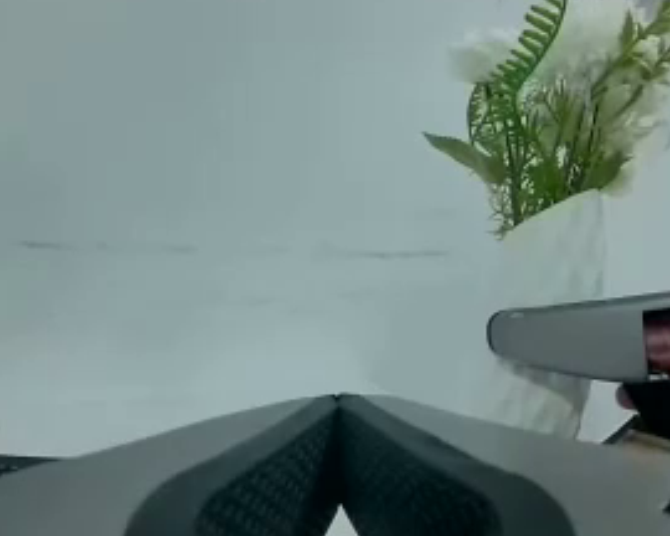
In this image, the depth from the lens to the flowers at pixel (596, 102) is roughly 0.163 meters.
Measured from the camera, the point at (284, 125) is 0.910 meters away.
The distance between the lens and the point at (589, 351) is 0.144 meters.
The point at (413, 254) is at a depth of 1.101 meters.
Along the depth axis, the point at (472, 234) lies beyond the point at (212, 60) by 0.394 meters.
